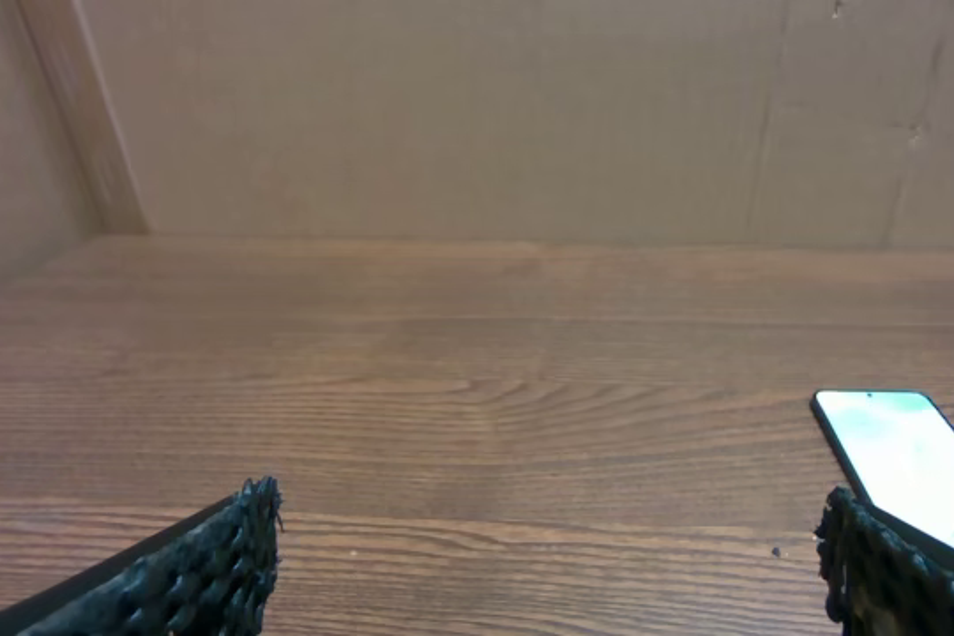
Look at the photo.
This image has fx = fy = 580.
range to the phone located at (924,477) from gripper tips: 30 cm
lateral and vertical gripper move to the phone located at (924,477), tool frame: right 20 cm, down 14 cm
